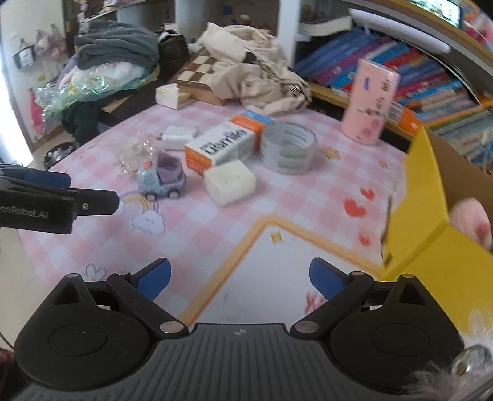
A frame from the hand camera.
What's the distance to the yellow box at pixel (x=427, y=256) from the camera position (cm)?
about 14.3 centimetres
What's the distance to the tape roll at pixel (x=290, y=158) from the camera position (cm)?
about 30.4 centimetres
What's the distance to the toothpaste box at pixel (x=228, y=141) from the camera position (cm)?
about 30.3 centimetres
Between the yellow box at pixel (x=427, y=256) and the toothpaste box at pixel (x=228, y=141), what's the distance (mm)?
about 269 millimetres
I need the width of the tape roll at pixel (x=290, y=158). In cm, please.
about 7.8 centimetres
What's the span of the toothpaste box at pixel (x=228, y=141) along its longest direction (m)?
about 0.105 metres
